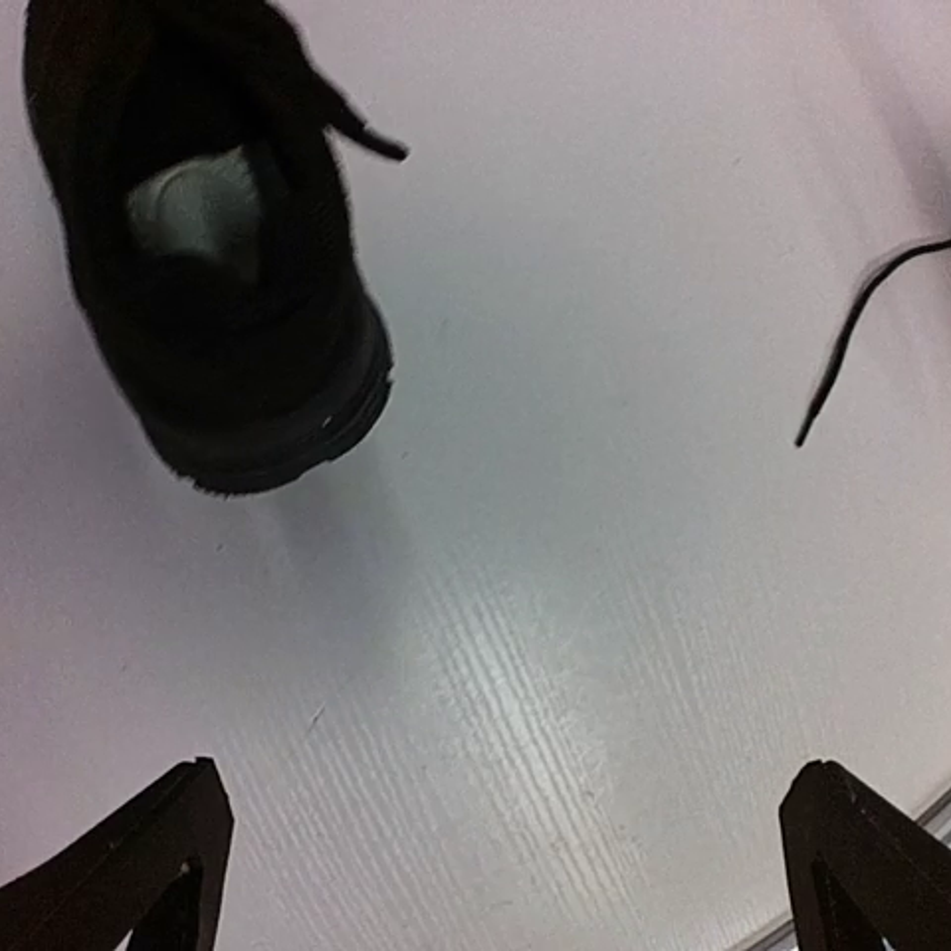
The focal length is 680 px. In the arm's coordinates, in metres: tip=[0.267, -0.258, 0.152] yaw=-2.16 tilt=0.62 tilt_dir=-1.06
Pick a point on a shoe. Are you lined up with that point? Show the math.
Shoe: pixel (181, 113)
Where the gripper would land if lowered straight down: (388, 646)
Offset right in the picture ≈ -0.070 m
Offset up in the picture ≈ 0.146 m
Picture right, in the arm's axes = (cos(yaw), sin(yaw)) = (cos(-2.16), sin(-2.16)) = (-0.556, -0.831)
Picture up, in the arm's axes = (-sin(yaw), cos(yaw)) = (0.831, -0.556)
Move = offset right × picture right + offset up × picture up = -0.070 × (-0.556, -0.831) + 0.146 × (0.831, -0.556) = (0.160, -0.023) m
Goal = tip + move = (0.267, -0.258) + (0.160, -0.023) = (0.427, -0.281) m
Length of the move = √(0.160² + (-0.023)²) = 0.162 m
Lined up (within 0.02 m)? 0.162 ≥ 0.02, so no
